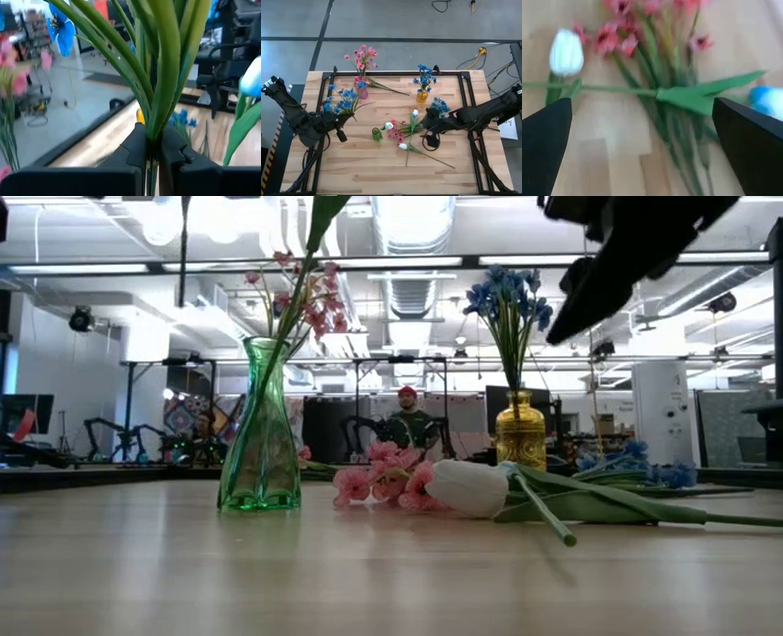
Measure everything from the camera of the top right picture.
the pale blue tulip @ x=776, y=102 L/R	right
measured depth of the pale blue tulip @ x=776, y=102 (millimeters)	224
